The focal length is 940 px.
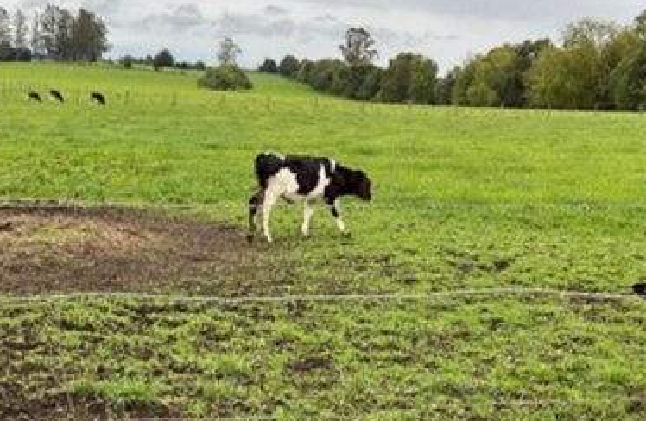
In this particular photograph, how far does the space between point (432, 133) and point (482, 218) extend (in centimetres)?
1956

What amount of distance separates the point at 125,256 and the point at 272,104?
4733cm

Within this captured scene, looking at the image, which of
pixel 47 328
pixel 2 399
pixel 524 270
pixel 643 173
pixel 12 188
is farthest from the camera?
pixel 643 173

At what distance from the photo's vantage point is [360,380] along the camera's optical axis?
7.86 m

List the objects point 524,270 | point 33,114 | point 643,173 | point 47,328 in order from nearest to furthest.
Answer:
point 47,328 → point 524,270 → point 643,173 → point 33,114

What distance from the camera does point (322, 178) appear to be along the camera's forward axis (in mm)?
15296

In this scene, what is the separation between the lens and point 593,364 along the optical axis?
8.53 metres

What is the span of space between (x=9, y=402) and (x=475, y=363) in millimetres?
3928

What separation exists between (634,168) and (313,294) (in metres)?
16.8

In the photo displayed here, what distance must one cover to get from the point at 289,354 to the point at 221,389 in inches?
41.5

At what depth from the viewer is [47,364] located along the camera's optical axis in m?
7.86

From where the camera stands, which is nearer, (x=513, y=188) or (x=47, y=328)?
(x=47, y=328)

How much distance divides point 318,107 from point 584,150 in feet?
95.9

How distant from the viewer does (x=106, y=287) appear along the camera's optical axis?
10.9 meters

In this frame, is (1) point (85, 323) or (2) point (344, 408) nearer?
(2) point (344, 408)

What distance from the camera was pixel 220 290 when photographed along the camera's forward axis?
11.0m

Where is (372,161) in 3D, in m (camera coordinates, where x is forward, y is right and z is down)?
(25.94, 1.36, -1.36)

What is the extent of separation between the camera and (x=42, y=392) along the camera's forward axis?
7275mm

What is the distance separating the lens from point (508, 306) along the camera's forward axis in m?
10.4

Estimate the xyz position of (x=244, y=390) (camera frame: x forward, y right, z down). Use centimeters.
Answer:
(752, -62, 143)

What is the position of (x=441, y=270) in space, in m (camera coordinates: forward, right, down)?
(12.31, 1.54, 0.77)

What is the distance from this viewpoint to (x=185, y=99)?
63.2 meters

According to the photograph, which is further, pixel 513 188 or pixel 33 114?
pixel 33 114
